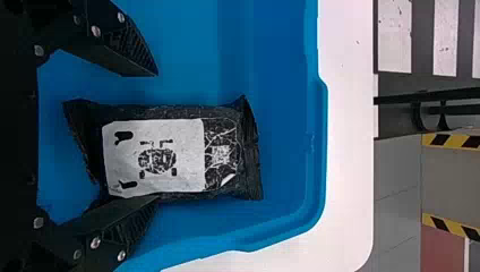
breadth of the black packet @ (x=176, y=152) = 70 millimetres
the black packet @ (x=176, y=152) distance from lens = 176 millimetres
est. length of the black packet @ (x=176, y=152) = 128 millimetres
